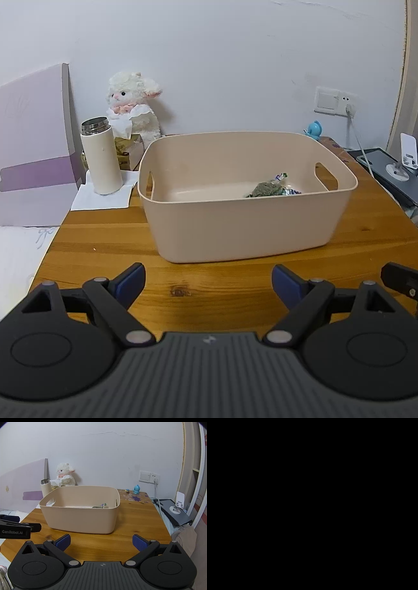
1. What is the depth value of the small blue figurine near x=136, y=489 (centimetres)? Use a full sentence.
Along the camera's viewing axis, the small blue figurine near x=136, y=489 is 67.1 cm out.
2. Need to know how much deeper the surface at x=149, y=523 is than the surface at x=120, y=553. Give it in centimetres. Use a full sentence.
Behind the surface at x=120, y=553, at a greater camera distance, sits the surface at x=149, y=523, by 12.7 cm.
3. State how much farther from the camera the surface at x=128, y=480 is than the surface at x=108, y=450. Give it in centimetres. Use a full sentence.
Subtracting the depth of the surface at x=108, y=450 from that of the surface at x=128, y=480 gives 11.2 cm.
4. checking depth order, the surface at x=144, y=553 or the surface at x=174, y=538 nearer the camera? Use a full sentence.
Between the surface at x=144, y=553 and the surface at x=174, y=538, the lens is nearest to the surface at x=144, y=553.
